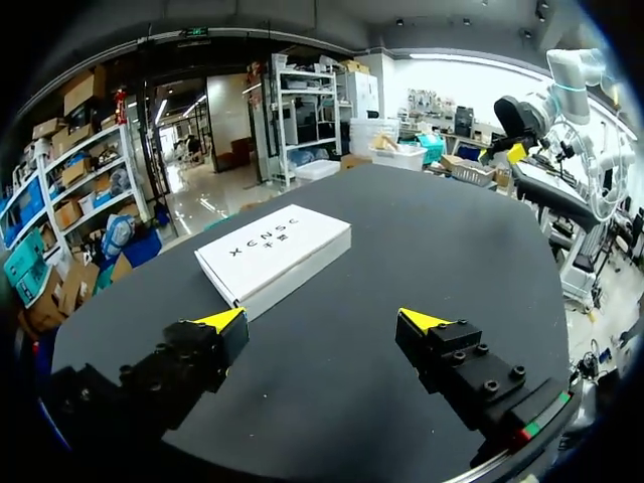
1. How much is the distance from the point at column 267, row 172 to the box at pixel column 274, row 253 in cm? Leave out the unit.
330
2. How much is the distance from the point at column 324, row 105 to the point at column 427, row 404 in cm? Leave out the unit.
411
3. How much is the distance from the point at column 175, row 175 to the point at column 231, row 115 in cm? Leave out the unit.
232
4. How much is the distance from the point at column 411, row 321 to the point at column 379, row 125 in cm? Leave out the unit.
195
